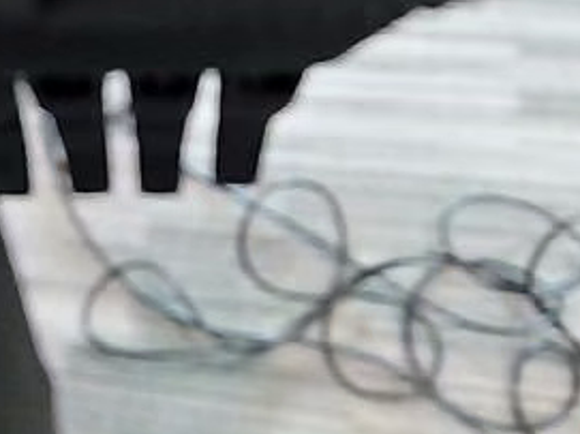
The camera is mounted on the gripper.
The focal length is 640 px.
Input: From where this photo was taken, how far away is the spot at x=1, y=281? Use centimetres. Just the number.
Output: 8.4
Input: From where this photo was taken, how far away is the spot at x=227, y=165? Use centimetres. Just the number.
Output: 11.8
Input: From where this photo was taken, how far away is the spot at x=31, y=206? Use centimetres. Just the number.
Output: 61.9
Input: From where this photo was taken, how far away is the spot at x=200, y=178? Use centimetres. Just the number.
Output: 64.5
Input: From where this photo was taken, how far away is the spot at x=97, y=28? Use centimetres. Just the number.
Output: 6.0
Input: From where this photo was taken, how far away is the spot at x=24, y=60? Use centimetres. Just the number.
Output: 6.4
